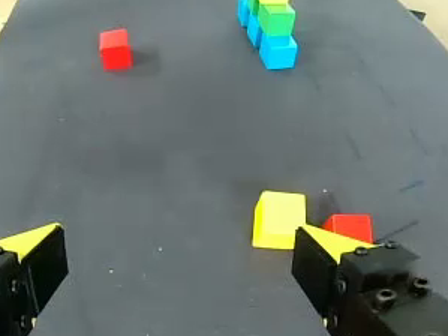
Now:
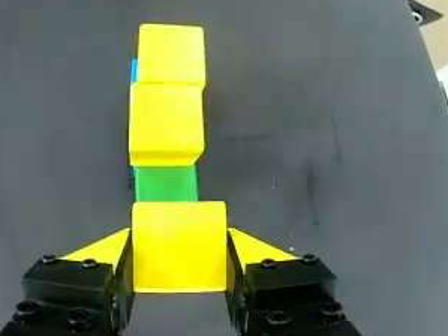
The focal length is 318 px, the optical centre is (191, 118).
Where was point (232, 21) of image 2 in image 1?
out of view
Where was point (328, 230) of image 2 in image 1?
[373, 67]
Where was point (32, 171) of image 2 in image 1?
[194, 50]
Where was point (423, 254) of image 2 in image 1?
[446, 87]
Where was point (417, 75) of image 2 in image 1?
[396, 11]
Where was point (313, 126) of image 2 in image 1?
[341, 28]
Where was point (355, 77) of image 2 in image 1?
[356, 11]
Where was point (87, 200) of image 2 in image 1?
[233, 57]
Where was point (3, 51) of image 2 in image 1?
[155, 11]
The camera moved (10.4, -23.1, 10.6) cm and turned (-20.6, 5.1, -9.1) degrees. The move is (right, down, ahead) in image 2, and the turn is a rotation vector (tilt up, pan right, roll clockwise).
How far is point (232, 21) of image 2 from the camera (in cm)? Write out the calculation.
In image 1: out of view, so can't triangulate
Estimated depth ≈ 26.2 cm
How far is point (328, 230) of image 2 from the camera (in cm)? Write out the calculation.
In image 1: (373, 67)
Lens distortion: too large to triangulate
Estimated depth ≈ 21.3 cm
